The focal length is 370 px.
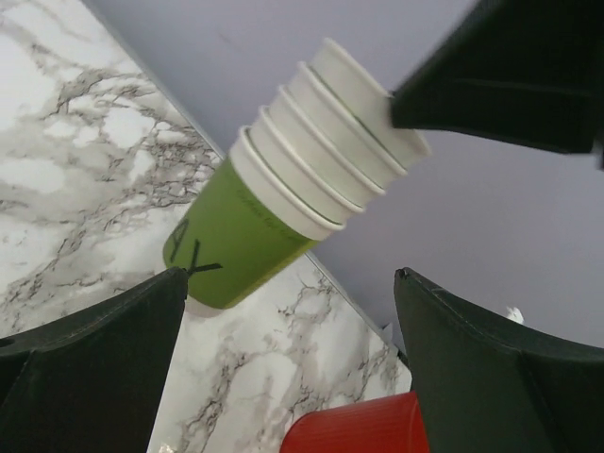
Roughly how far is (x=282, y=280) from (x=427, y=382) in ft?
0.96

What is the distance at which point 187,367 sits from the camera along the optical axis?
0.944 ft

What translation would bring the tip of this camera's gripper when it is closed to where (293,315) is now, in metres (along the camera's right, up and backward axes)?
(-0.006, -0.069, -0.236)

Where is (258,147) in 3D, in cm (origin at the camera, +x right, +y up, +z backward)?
(-2.5, 4.5, -19.8)

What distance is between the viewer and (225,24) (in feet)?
1.30

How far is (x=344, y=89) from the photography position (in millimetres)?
176

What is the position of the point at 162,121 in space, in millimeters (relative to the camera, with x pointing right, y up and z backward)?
(-149, 115, -387)

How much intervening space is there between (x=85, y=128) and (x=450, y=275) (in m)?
0.41

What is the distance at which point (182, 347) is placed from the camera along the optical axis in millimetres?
292

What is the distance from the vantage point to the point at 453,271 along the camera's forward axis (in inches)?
17.31

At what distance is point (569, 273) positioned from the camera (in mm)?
383

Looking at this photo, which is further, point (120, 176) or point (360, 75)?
point (120, 176)

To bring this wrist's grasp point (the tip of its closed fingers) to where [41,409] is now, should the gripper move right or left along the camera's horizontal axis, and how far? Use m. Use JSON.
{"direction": "left", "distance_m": 0.043}

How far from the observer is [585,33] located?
0.368 feet

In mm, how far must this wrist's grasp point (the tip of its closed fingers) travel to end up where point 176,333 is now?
48

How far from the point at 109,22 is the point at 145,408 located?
1.562 ft

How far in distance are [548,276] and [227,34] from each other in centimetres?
43.5

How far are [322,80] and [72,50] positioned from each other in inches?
11.89

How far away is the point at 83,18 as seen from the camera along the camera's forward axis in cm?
37.7

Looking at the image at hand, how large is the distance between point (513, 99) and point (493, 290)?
349 mm

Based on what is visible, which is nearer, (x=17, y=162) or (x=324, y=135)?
(x=324, y=135)

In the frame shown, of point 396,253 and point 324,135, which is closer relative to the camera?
point 324,135

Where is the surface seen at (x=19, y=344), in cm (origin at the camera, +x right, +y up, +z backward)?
(-5.8, -2.3, -7.4)

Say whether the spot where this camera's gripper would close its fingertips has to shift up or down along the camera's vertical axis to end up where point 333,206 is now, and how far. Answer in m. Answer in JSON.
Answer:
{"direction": "up", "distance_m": 0.032}

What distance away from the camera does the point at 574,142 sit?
0.13 m

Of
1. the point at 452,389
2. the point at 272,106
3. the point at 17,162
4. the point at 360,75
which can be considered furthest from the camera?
the point at 17,162

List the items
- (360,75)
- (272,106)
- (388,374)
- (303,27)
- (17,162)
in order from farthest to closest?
(388,374), (303,27), (17,162), (272,106), (360,75)
